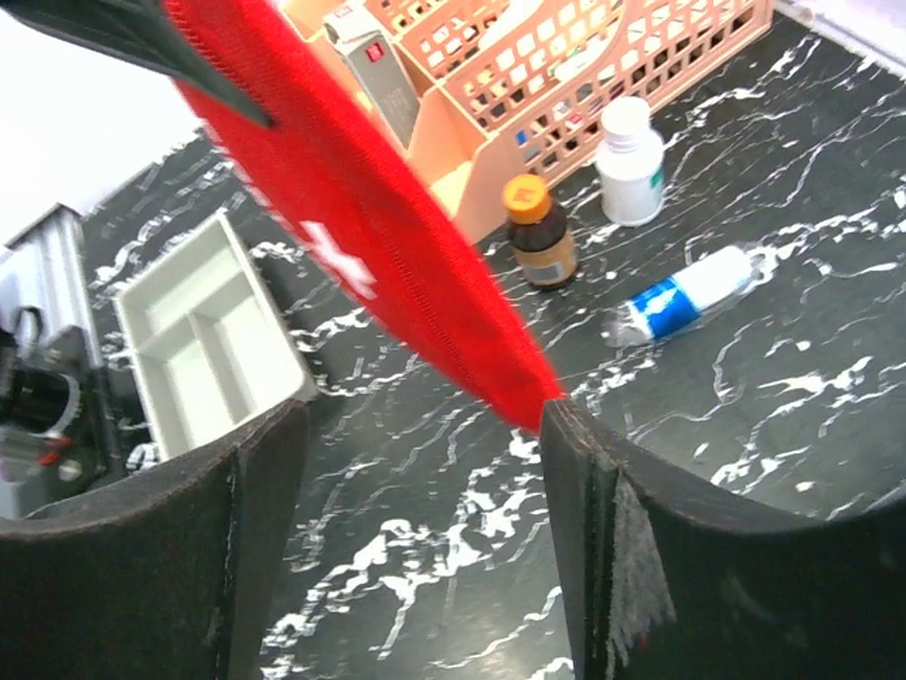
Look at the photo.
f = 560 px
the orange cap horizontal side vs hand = right
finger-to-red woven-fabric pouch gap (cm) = 7
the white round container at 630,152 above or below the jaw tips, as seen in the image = above
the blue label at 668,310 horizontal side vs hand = right
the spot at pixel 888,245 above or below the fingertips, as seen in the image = above
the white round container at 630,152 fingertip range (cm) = 29
